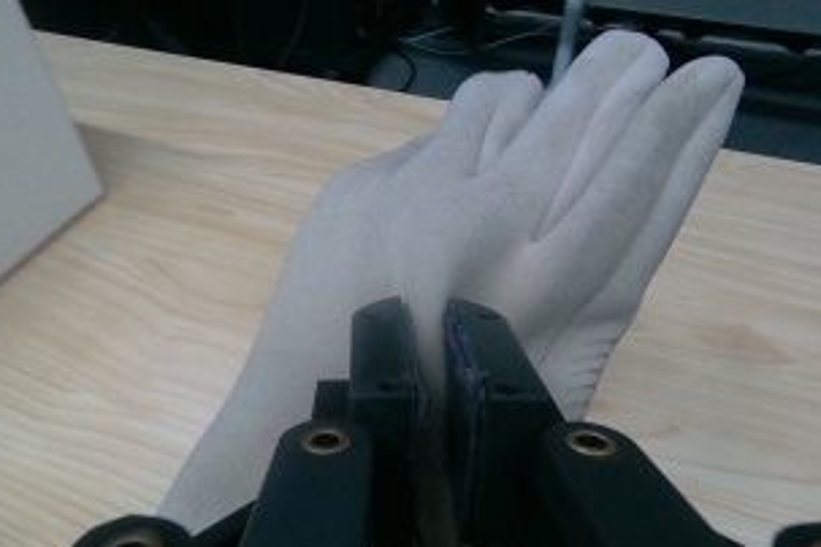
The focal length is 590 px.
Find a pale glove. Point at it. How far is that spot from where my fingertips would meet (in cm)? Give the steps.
Where the fingertips would meet: pixel (411, 358), depth ≈ 11.2 cm
Pale glove: pixel (516, 215), depth ≈ 12.4 cm
Forward = object depth - fingertip depth = 12.4 - 11.2 = 1.2 cm
Right of the fingertips ≈ 2.3 cm
Down from the fingertips ≈ -3.0 cm
Distance = √(forward² + right² + down²) = √(1.2² + 2.3² + (-3.0)²) = 4.0 cm
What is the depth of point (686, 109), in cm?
12.7
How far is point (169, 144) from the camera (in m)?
0.455
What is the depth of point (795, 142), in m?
1.444
